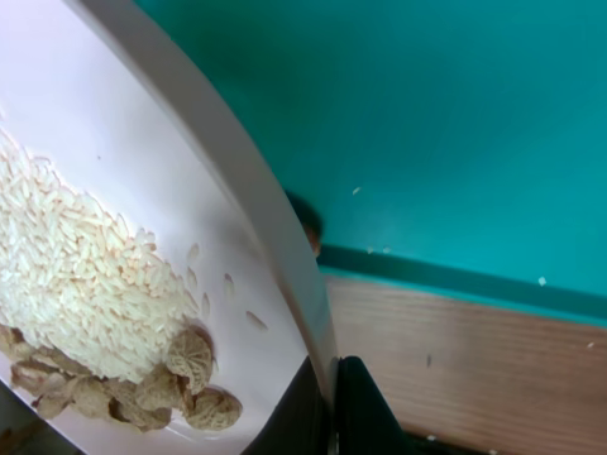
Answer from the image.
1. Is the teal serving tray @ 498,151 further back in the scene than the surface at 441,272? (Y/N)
N
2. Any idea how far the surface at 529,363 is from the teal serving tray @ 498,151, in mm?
~178 millimetres
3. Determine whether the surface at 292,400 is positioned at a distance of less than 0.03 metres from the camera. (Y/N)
N
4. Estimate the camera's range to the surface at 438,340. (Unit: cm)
~33 centimetres
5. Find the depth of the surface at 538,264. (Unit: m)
~0.27 metres
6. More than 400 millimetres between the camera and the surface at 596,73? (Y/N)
N
